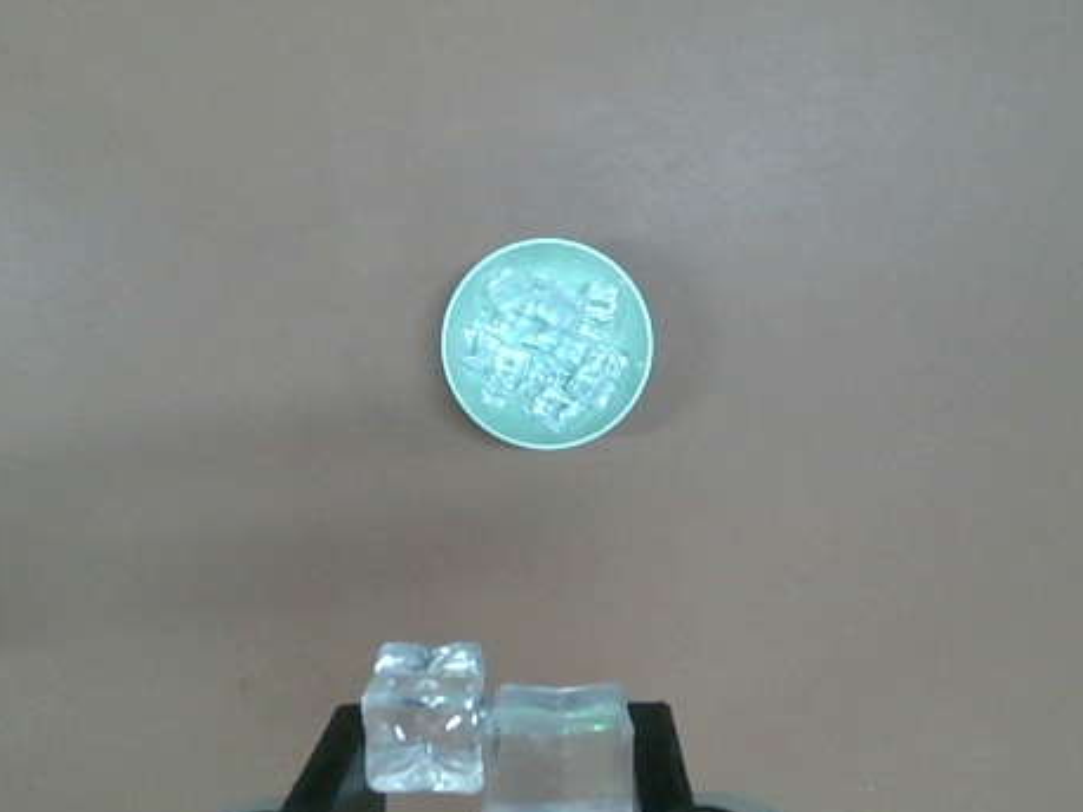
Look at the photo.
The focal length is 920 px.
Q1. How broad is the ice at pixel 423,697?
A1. Something like 1.9 centimetres.

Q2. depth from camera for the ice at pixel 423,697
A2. About 14.9 centimetres from the camera.

